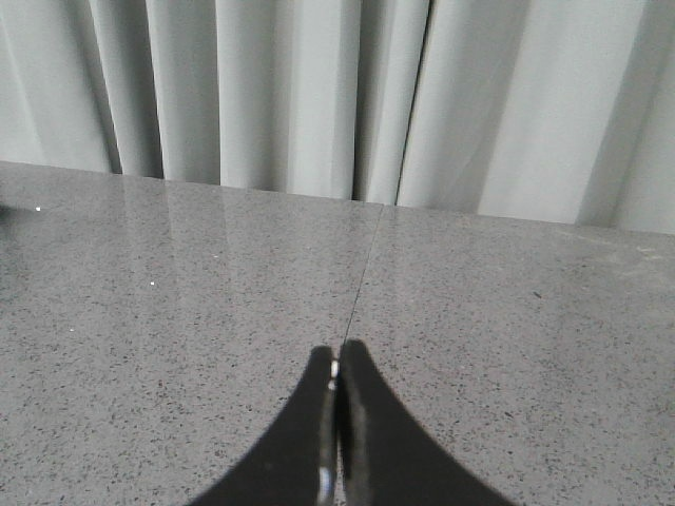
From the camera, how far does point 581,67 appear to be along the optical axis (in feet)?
1.955

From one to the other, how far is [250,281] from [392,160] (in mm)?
271

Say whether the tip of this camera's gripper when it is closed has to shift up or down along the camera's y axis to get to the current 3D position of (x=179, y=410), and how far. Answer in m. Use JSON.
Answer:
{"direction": "down", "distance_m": 0.081}

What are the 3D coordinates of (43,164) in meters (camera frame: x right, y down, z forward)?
(-0.424, -0.111, 0.765)

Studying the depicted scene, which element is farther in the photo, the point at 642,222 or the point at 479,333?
the point at 642,222

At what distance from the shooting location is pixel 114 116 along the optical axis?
717mm

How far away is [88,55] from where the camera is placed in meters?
0.701

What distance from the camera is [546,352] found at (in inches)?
16.67

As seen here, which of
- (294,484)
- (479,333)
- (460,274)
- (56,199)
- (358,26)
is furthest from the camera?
(56,199)

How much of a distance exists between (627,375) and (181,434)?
0.329 meters

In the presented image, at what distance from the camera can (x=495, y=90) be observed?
0.649 metres

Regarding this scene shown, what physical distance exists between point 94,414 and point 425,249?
0.365 m

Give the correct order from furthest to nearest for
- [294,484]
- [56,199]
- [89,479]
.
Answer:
1. [56,199]
2. [89,479]
3. [294,484]

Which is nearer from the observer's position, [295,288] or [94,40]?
[295,288]

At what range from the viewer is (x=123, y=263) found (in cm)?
52.2

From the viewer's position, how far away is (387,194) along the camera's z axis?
691mm

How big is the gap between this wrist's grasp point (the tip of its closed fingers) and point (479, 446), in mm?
255

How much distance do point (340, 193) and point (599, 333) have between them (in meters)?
0.361

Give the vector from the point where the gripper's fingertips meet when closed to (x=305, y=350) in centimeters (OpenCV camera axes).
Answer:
(-2.6, 5.5, 29.4)

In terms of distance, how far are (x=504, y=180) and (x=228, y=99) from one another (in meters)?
0.379

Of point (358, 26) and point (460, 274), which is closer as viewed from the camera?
point (460, 274)

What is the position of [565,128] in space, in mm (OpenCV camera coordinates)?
(279, -136, 630)

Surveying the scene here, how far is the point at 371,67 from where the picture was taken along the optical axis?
64.0 cm

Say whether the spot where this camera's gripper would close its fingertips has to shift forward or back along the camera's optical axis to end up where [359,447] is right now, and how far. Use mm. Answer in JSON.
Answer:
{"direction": "back", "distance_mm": 42}

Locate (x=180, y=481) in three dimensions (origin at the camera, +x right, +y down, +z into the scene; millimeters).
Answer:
(-88, 138, 301)

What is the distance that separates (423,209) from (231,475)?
2.084 feet

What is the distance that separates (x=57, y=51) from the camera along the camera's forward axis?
68.7 cm
